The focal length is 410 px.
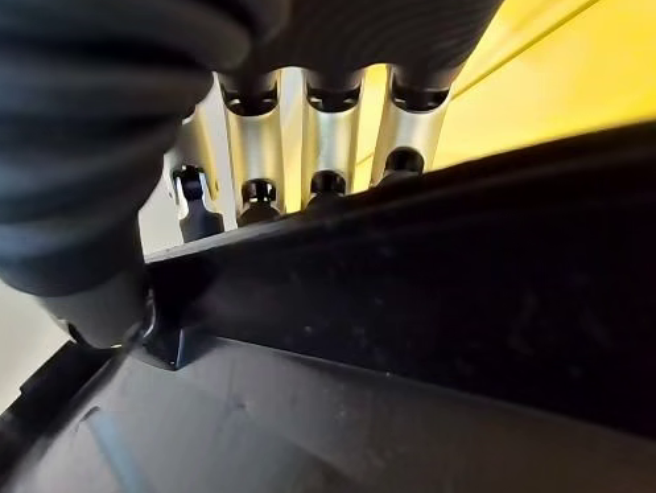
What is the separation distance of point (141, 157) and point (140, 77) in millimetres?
13

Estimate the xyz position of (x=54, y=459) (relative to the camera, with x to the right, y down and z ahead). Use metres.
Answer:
(-0.079, 0.061, 0.114)

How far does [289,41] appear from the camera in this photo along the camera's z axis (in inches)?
2.87

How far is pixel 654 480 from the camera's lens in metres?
0.04

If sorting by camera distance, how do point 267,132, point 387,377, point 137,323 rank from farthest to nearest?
point 267,132, point 137,323, point 387,377

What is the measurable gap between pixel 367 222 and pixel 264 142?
81mm

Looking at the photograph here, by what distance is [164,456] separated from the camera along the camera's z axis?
87 millimetres

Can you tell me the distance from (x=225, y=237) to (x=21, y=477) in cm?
11.0

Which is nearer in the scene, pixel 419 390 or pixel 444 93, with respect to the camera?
pixel 419 390

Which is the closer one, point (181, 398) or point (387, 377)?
point (387, 377)

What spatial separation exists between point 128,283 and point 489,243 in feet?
0.22

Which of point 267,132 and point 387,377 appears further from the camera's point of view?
point 267,132

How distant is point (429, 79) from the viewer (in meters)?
0.10

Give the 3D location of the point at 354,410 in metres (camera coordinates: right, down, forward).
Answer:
(0.004, 0.027, 0.069)

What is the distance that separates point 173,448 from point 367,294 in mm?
58

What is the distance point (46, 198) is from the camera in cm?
5.6

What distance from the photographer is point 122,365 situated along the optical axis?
0.13m

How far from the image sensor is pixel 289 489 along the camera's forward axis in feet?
0.21

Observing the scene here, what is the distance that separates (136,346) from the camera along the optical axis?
103 mm

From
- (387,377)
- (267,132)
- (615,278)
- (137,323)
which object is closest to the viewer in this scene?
(615,278)

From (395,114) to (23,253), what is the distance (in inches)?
3.96

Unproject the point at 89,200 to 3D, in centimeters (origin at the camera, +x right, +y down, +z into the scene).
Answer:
(-3.5, -0.7, 6.0)

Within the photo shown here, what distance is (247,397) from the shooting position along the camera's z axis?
3.32 inches
